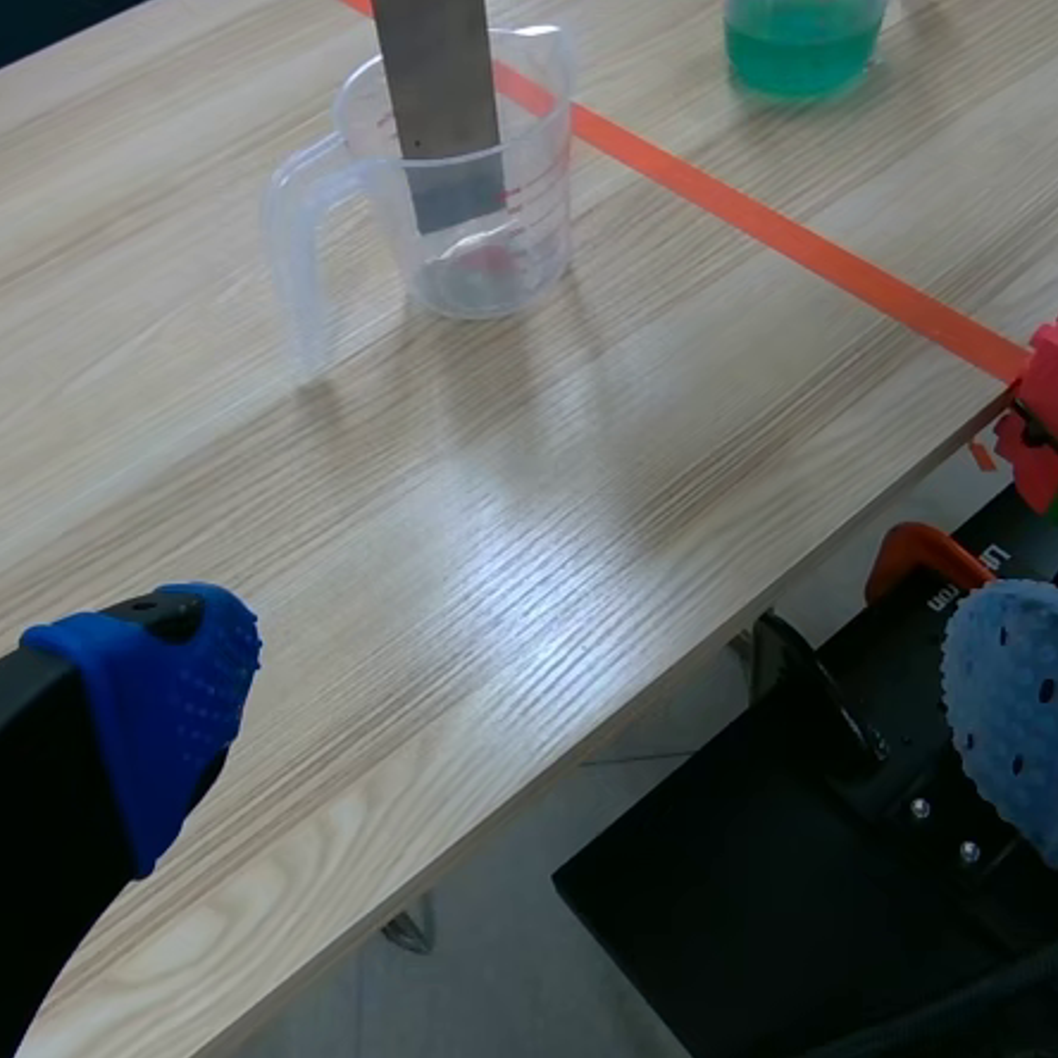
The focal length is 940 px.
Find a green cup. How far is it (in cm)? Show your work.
Location: (792, 46)
Edge pixels: (727, 48), (873, 48)
Apparent span = 873 - 727 = 146 px
Actual span ≈ 7.0 cm
Depth = focal length * actual span / apparent span = 940 * 7.0 / 146 = 45.1 cm
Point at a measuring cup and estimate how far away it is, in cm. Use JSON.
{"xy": [475, 270], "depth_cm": 37.9}
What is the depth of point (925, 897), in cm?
46.3
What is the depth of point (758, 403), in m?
0.36
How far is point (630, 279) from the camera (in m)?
0.41
